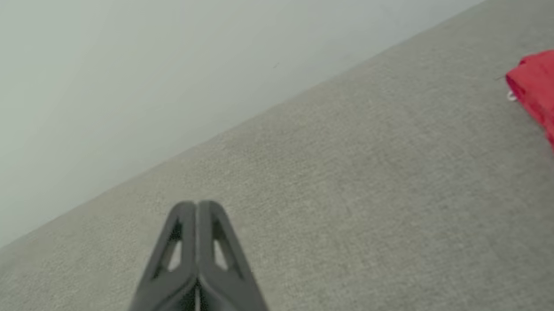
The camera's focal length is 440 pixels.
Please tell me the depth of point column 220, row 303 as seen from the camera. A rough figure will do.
7 cm

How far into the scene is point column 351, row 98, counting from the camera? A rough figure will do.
41 cm

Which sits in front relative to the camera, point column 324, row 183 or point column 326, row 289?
point column 326, row 289

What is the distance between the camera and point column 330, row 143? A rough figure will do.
36 cm

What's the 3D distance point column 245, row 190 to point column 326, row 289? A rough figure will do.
13 cm

